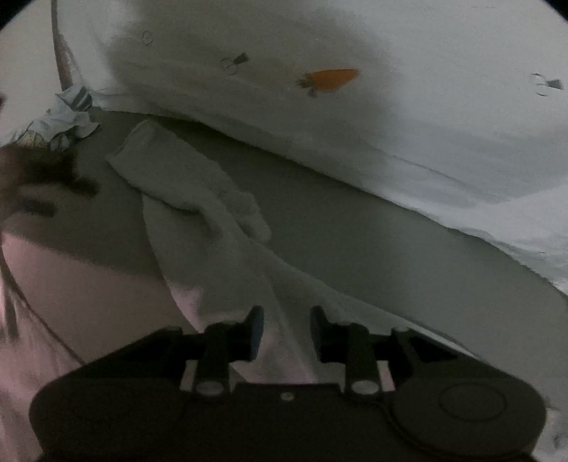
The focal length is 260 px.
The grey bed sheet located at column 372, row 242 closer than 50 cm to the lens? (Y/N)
Y
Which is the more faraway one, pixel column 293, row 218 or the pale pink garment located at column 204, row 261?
pixel column 293, row 218
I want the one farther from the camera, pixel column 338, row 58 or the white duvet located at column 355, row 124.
the white duvet located at column 355, row 124
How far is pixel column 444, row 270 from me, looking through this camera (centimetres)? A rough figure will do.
36 cm
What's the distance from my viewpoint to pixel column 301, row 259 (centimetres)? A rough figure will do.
33 cm
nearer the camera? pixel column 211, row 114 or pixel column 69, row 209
pixel column 69, row 209
